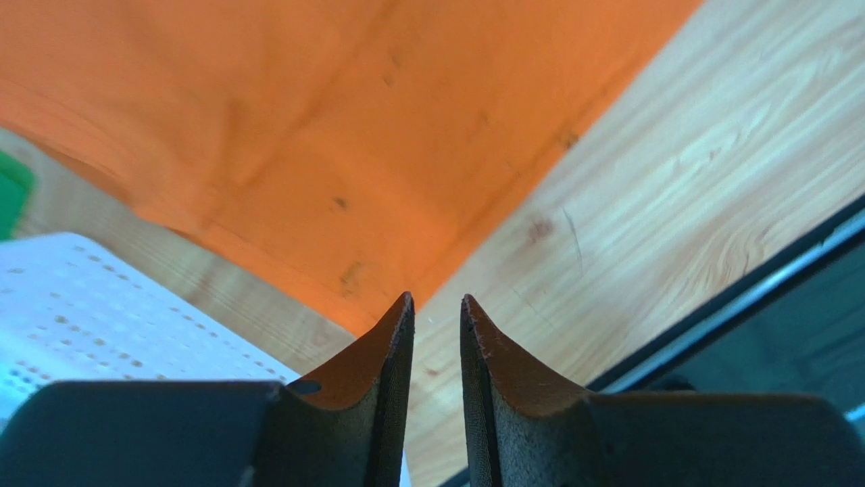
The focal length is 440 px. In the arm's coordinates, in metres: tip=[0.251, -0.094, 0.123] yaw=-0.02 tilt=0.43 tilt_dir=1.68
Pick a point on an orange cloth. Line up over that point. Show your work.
Orange cloth: pixel (328, 132)
Going straight down, the gripper lands at: (450, 193)
Error right in the picture: about -0.069 m
Error up in the picture: about 0.034 m
Picture right, in the arm's axes = (cos(yaw), sin(yaw)) = (cos(-0.02), sin(-0.02)) = (1.000, -0.020)
Picture up, in the arm's axes = (-sin(yaw), cos(yaw)) = (0.020, 1.000)
Move = error right * picture right + error up * picture up = -0.069 * (1.000, -0.020) + 0.034 * (0.020, 1.000) = (-0.068, 0.035) m
Target = tip + move = (0.251, -0.094) + (-0.068, 0.035) = (0.183, -0.059) m
Length of the move = sqrt((-0.068)^2 + 0.035^2) = 0.076 m
Lined up to begin with (within 0.02 m)? 0.076 >= 0.02, so no
